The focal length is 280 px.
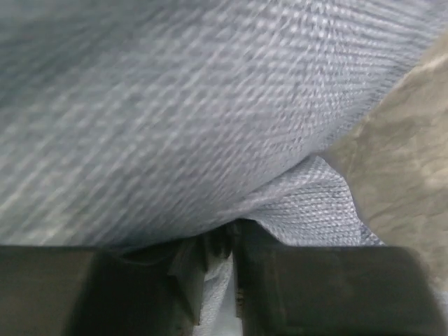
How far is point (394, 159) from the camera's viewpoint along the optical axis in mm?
192

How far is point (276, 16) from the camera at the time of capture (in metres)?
0.067

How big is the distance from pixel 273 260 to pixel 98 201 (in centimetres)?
4.6

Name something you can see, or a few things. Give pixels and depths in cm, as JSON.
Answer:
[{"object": "pillowcase", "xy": [210, 105], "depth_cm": 6.7}]

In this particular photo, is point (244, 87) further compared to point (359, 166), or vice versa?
point (359, 166)

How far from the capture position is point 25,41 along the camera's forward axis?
52mm

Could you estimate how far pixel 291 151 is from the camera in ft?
0.314

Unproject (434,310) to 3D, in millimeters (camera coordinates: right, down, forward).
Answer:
(22, 16, 30)

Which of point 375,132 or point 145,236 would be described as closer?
point 145,236

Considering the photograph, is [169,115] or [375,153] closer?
[169,115]

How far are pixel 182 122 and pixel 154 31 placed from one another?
0.066 feet

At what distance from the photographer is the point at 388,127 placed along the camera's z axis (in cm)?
19.3

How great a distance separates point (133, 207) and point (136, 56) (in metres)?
0.035

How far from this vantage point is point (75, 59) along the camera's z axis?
54 millimetres

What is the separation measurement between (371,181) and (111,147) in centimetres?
19.1

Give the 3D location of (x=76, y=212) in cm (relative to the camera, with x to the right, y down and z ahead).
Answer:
(-3.4, 1.0, 6.1)

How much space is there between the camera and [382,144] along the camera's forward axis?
0.195 m

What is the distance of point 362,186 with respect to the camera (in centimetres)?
20.2
